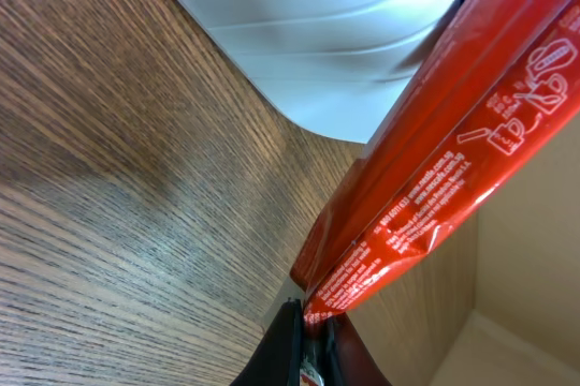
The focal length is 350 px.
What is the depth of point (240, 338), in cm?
17.0
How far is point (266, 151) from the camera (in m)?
0.137
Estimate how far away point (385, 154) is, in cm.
7.2
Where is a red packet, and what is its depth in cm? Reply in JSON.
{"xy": [525, 58], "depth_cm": 5.5}
